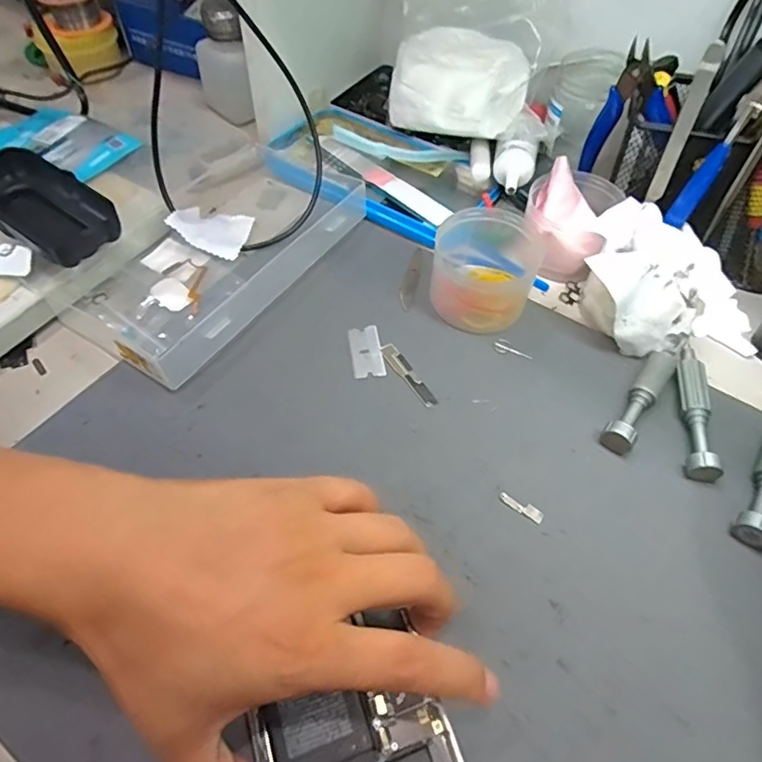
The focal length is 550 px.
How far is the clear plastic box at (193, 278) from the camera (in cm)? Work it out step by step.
Edges: (146, 376), (355, 182)
True span parallel to the image plane ≈ 19.2 cm
Apparent span = √((355 - 146)² + (376 - 182)²) = 285 px
Distance = focal length · true span / apparent span = 550 · 19.2 / 285 = 37.1 cm
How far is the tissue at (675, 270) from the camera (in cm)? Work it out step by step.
Edges: (583, 313), (745, 314)
True span parallel to the image plane ≈ 9.9 cm
Apparent span = √((745 - 583)² + (314 - 313)²) = 162 px
Distance = focal length · true span / apparent span = 550 · 9.9 / 162 = 33.6 cm
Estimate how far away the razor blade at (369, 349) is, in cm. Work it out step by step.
Edges: (367, 326), (377, 377)
True span parallel to the image plane ≈ 3.2 cm
Apparent span = √((377 - 367)² + (377 - 326)²) = 52 px
Distance = focal length · true span / apparent span = 550 · 3.2 / 52 = 33.8 cm
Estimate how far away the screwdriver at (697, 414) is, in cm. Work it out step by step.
Edges: (685, 345), (708, 483)
True span parallel to the image plane ≈ 7.9 cm
Apparent span = √((708 - 685)² + (483 - 345)²) = 140 px
Distance = focal length · true span / apparent span = 550 · 7.9 / 140 = 31.0 cm
